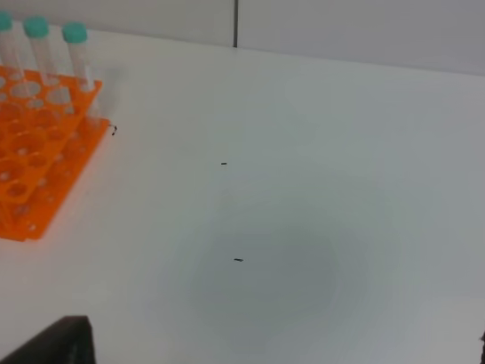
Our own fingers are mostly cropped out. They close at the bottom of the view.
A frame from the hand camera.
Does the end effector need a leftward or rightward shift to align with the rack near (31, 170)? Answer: Left
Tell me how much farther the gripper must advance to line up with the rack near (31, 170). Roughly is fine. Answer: 0.34 metres
